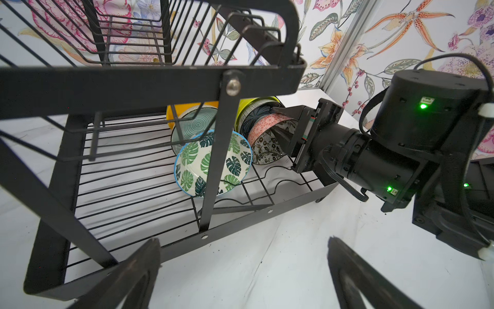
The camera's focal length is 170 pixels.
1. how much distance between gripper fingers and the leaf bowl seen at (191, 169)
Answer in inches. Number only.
8.6
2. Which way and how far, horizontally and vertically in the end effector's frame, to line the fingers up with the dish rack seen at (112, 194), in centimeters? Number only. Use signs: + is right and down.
-20.7, 9.4
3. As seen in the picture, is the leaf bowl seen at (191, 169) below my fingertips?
no
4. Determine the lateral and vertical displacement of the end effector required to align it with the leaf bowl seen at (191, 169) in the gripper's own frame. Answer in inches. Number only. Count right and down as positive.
-3.4, 2.7
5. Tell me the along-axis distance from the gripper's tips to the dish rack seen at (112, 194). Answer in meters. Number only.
0.158
